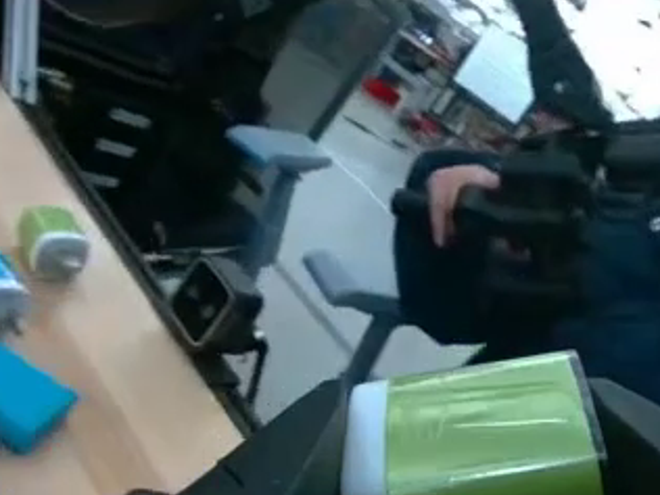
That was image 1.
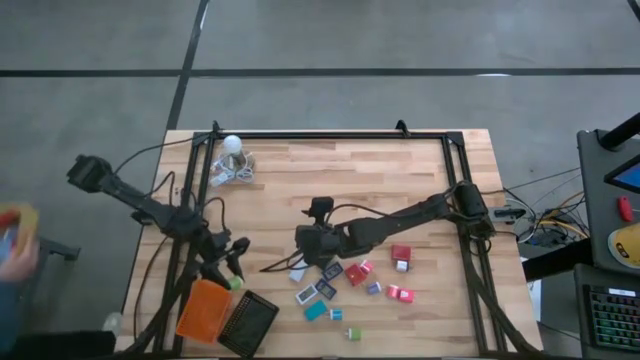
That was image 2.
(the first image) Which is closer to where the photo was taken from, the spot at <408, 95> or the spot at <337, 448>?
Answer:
spot at <337, 448>
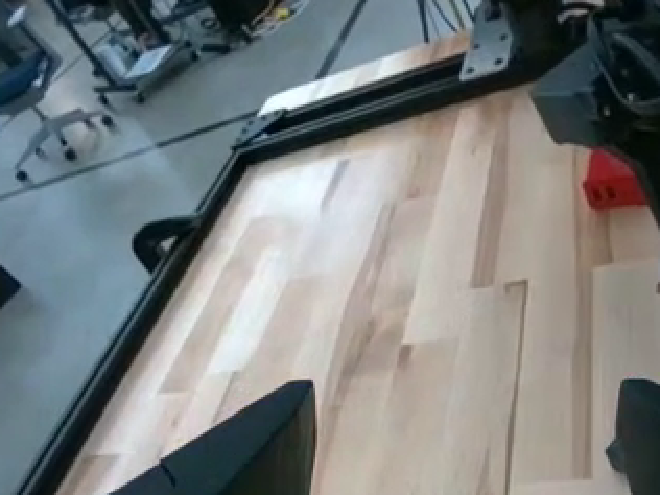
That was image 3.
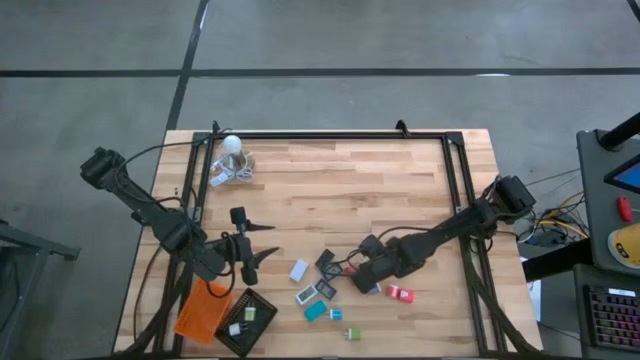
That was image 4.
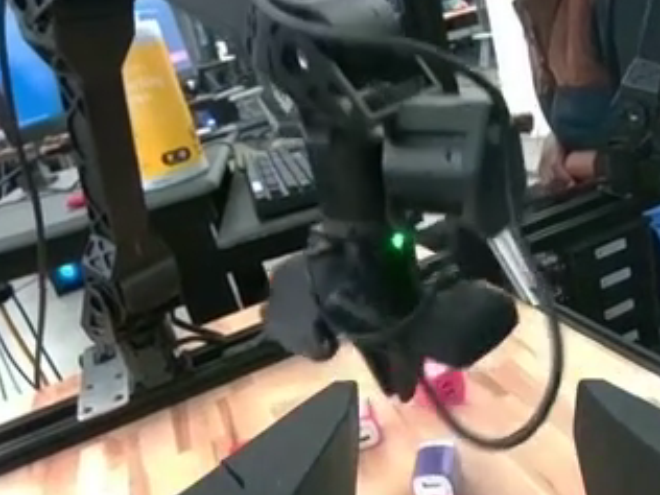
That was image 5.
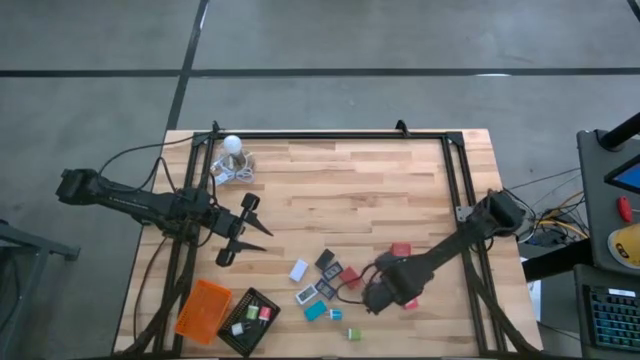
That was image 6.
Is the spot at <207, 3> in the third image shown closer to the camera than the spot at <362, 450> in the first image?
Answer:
no
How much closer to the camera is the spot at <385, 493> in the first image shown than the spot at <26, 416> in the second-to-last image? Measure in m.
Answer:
0.64
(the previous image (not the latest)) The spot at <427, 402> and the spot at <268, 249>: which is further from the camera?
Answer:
spot at <268, 249>
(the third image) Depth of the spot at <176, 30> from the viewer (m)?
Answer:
5.20
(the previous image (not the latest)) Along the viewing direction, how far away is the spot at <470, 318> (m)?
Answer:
0.40
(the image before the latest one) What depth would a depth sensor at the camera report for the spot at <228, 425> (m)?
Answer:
0.62
